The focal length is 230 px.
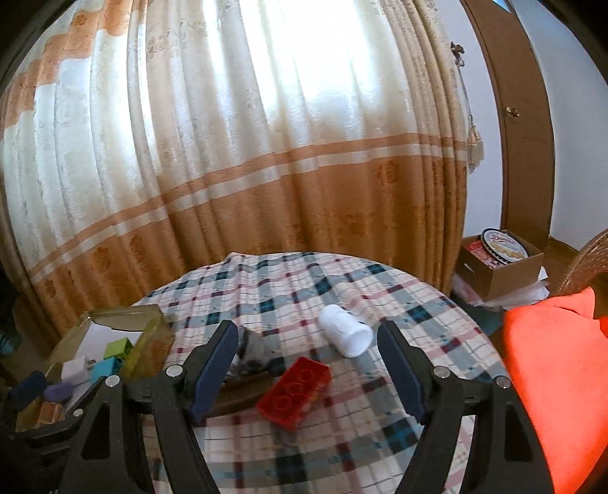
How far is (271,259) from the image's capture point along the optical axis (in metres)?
0.414

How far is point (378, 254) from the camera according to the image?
0.759 metres

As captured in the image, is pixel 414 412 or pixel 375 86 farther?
pixel 375 86

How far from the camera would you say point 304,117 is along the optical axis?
1.611ft

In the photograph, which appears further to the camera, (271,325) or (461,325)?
(271,325)

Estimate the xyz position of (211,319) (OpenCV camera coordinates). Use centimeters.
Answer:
(-13.3, 8.0, 30.1)

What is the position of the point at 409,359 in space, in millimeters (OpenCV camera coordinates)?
(40, 38, 78)

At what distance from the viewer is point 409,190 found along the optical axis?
631mm

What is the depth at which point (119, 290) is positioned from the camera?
597 mm

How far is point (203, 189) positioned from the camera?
0.518 metres

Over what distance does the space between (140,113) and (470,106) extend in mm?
1175

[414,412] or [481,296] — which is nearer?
[414,412]

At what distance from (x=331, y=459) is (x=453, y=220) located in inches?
29.81

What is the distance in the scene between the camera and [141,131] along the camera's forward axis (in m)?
0.414

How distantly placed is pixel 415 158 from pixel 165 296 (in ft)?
2.263

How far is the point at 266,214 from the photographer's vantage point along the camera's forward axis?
554 millimetres

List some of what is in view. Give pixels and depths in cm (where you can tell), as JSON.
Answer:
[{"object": "red brick", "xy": [295, 388], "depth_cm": 16.7}, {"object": "white bottle", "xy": [346, 331], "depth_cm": 19.7}, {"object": "wooden door", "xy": [524, 133]}, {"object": "cardboard box", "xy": [505, 270], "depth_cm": 59.9}, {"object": "orange cushion", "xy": [551, 361]}]

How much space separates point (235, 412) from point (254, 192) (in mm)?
474
